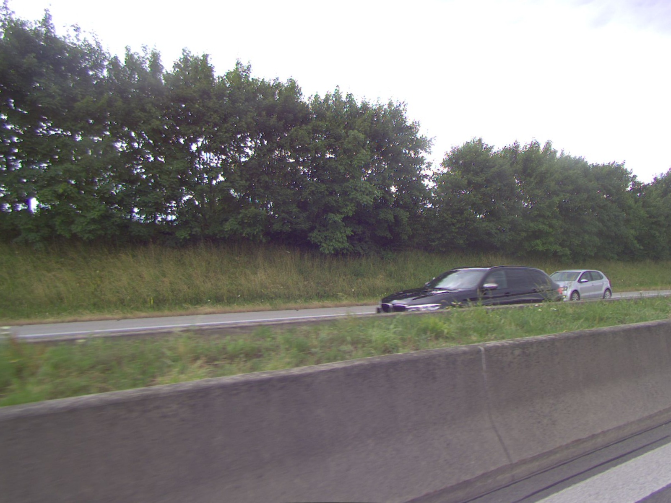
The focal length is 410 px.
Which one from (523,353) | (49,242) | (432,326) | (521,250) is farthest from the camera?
(521,250)

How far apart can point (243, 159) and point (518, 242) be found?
981 inches

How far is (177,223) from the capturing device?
2071 cm

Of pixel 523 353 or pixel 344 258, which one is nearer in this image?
pixel 523 353

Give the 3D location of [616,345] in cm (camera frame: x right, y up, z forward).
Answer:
(271, -87, 399)

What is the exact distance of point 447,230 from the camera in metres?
28.6

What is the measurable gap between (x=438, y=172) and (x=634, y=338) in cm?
2742

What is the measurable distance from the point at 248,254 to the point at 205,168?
4984 mm

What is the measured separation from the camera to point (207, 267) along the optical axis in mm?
20306

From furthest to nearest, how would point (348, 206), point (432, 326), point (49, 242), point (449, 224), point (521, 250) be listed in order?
point (521, 250), point (449, 224), point (348, 206), point (49, 242), point (432, 326)

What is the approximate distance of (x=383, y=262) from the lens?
26.4 meters

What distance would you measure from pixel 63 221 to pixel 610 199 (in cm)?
4590

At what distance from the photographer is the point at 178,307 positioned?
47.2 feet

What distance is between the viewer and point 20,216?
17321mm

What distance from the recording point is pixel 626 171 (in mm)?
45745

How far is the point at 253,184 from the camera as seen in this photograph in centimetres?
2286

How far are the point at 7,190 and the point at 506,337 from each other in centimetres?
2015

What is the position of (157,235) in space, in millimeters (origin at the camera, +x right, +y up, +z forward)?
(-9080, 765, 20979)

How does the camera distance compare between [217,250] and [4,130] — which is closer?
[4,130]

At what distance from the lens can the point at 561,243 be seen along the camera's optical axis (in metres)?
36.4

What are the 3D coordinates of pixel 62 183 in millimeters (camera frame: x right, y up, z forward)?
(-10981, 2642, 16613)

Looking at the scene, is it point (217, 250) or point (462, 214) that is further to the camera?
point (462, 214)

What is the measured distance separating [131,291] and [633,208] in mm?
45603
